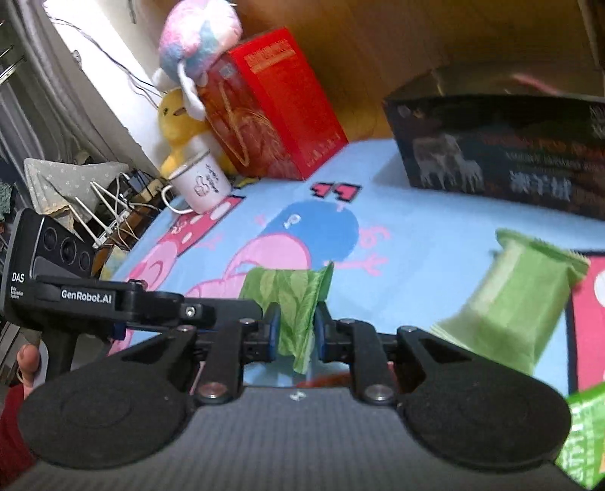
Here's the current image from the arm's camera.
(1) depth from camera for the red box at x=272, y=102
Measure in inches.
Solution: 12.1 inches.
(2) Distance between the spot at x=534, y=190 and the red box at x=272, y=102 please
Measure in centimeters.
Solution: Roughly 28.5 centimeters in a straight line.
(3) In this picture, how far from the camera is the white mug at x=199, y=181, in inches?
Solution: Approximately 16.8 inches.
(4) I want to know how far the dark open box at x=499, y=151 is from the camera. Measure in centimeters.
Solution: About 13.7 centimeters from the camera.
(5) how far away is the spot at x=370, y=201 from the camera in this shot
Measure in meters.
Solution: I'd estimate 0.245 meters.
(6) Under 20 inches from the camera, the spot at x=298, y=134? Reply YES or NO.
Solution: YES
